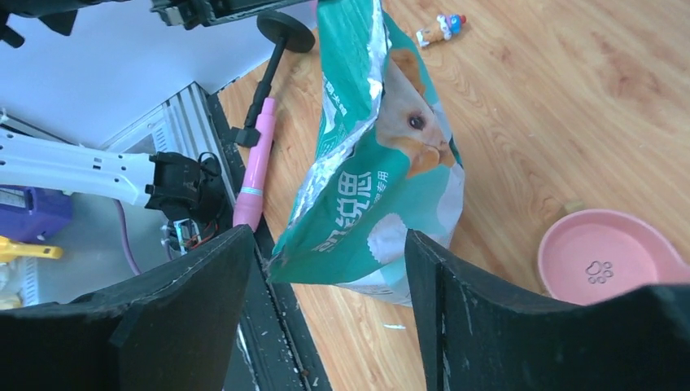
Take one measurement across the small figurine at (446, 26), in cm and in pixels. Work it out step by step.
Real span ~ 7.8 cm
Endpoints: (417, 35), (465, 21)
Span in pixels = sqrt((465 - 417)**2 + (35 - 21)**2) = 50 px
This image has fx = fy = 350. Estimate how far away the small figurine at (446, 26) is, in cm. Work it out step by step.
Distance from the camera = focal length * real span / span in pixels = 350 * 7.8 / 50 = 54.6 cm
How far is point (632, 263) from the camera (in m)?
0.38
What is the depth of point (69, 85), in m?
0.64
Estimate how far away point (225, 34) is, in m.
0.70
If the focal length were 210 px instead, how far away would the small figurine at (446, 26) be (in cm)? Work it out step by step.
Distance from the camera = focal length * real span / span in pixels = 210 * 7.8 / 50 = 32.8 cm
